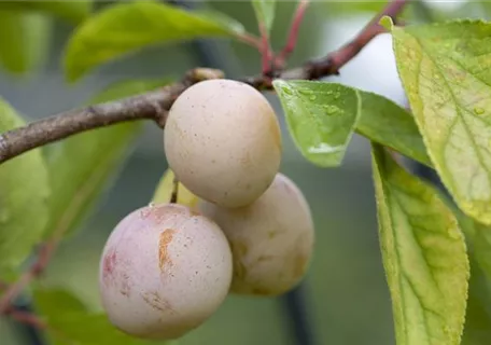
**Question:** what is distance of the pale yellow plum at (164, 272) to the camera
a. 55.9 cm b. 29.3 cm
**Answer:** b

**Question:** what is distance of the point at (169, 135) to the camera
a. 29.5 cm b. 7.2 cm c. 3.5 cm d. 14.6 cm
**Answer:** a

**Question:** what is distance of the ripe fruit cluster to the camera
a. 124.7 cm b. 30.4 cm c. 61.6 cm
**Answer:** b

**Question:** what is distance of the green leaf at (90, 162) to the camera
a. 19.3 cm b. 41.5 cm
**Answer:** b

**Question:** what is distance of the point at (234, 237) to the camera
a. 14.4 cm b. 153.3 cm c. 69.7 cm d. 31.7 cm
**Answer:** d

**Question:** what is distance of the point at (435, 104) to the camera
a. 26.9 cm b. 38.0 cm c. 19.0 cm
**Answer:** a

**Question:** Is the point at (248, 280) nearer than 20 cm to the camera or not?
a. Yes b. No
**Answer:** b

